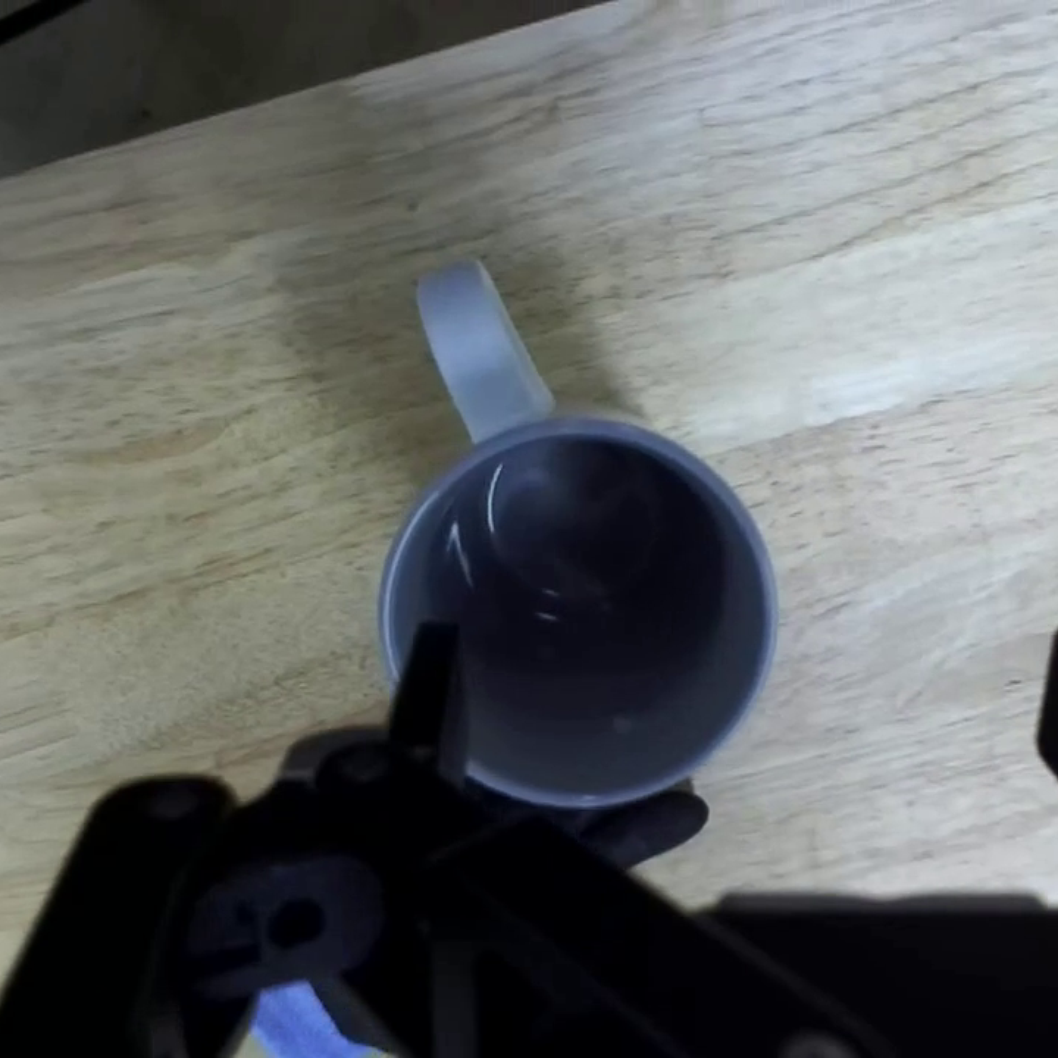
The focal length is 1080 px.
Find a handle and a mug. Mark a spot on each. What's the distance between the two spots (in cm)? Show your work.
Handle: at (498, 391), depth ≈ 23.9 cm
Mug: at (576, 545), depth ≈ 34.8 cm
Gap across the image ≈ 4.0 cm
Depth gap = 34.8 - 23.9 = 10.9 cm
Total distance = √(gap across the image² + depth gap²) = √(4.0² + 10.9²) = 11.6 cm
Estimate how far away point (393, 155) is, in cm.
32.8
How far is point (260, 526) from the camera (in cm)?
35.4
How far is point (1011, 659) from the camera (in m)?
0.36
